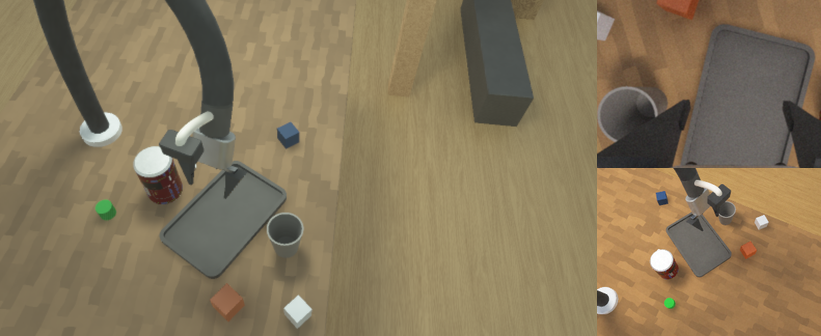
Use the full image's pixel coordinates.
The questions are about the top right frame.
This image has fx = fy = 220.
Along the viewing direction, how far away is the cup at (629, 110)?
12.6 inches.
Report the depth value at the tray at (747, 98).
12.6 inches.
what is distance of pixel (795, 54) to the camera
12.0 inches.
What's the camera depth reading for pixel (789, 49)?
12.0 inches.
In the actual world, the tray at (747, 98) is how far from the cup at (629, 110)?
6.6 inches.
Give me the depth of pixel (648, 25).
12.9 inches.
